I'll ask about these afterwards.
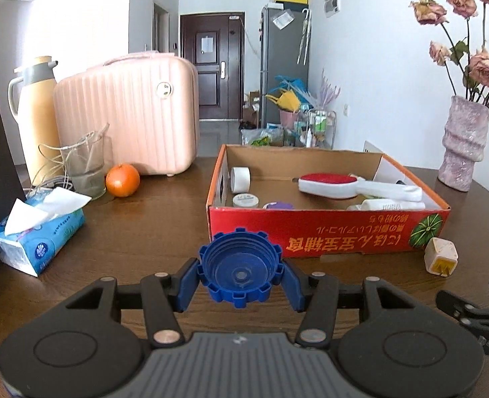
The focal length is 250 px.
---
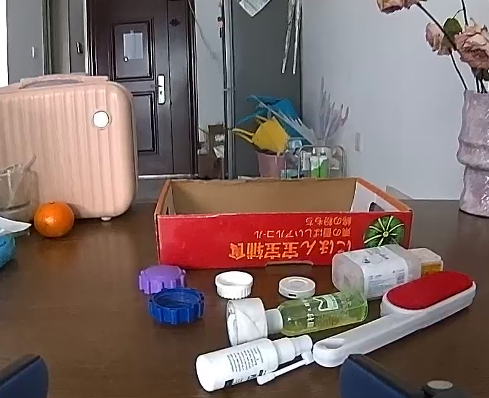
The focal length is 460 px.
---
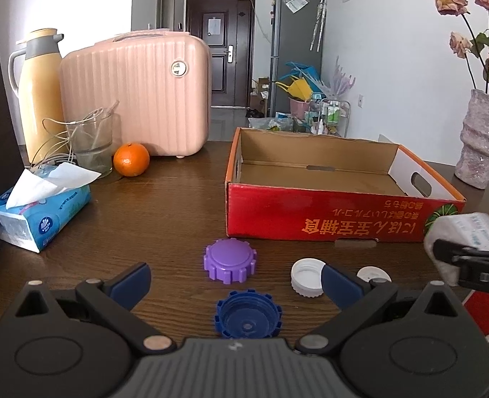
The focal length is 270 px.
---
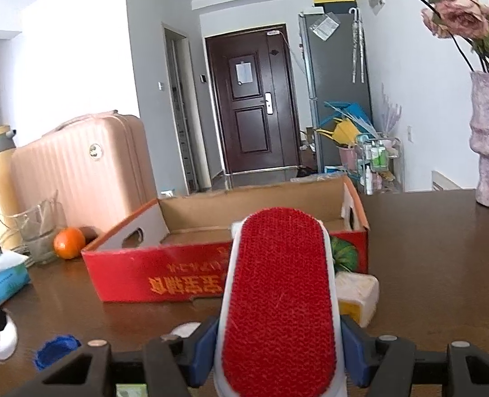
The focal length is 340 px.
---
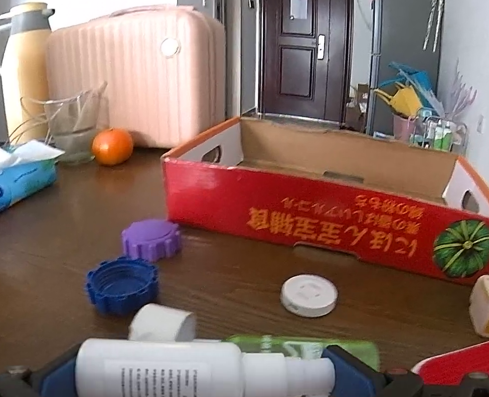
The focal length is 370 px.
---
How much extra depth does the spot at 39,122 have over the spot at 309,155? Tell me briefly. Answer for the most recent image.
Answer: Roughly 11.1 cm.
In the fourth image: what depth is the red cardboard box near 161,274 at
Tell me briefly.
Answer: Approximately 35.6 cm.
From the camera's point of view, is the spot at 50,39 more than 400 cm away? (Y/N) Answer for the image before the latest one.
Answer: N.
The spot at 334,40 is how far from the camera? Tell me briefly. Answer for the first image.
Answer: Around 178.2 cm.
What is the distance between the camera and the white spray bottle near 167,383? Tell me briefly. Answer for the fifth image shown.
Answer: Roughly 10.3 cm from the viewpoint.
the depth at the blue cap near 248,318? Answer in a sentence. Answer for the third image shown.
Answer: That's 20.7 cm.
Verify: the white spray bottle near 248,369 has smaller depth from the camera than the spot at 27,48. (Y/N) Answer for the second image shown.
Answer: Y.
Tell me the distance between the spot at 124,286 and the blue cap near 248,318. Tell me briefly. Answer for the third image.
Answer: Best guess: 13.1 cm.
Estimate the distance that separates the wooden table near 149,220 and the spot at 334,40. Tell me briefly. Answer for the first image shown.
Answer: Roughly 222.3 cm in a straight line.
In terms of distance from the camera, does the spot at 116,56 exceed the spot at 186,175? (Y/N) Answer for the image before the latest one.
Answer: N.
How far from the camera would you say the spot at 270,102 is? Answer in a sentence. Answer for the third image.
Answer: The depth is 307.0 cm.
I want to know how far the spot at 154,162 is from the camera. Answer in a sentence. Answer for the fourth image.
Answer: The depth is 304.8 cm.
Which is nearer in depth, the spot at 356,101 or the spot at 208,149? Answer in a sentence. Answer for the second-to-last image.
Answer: That's the spot at 356,101.
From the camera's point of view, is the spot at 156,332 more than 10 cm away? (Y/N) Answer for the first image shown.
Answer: N.
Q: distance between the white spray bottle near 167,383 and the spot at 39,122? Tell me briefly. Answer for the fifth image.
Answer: About 69.6 cm apart.
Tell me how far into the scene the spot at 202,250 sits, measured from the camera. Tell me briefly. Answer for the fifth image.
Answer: About 33.6 cm.
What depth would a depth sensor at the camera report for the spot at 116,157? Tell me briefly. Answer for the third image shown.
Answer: Estimated at 41.6 cm.
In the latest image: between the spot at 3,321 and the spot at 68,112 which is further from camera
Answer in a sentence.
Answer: My answer is the spot at 68,112.
